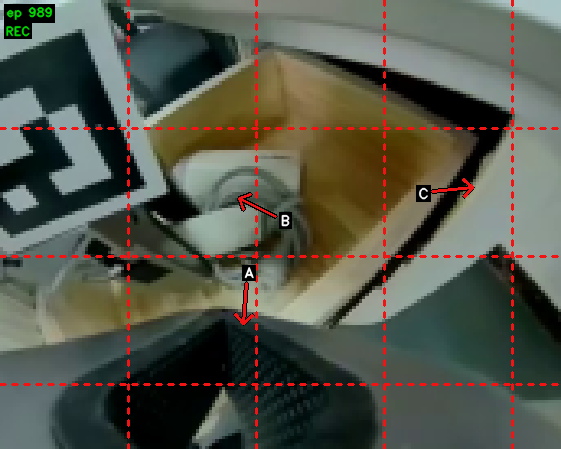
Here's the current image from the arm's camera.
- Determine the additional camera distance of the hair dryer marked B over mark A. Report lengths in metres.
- 0.12 metres.
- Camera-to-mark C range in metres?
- Close to 0.18 metres.
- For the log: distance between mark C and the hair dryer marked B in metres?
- Estimated: 0.17 metres.
